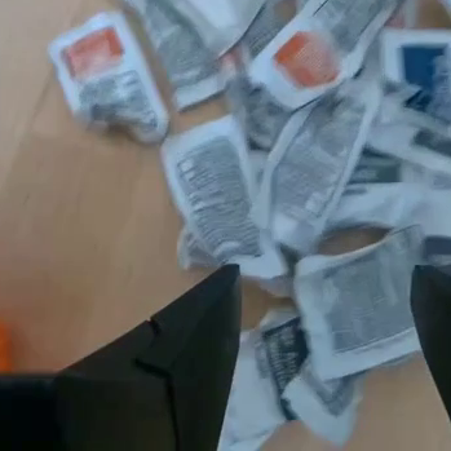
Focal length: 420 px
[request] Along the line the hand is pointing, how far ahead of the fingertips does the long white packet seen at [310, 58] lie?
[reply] 63 mm
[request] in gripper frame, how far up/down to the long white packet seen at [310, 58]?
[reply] up: 57 mm
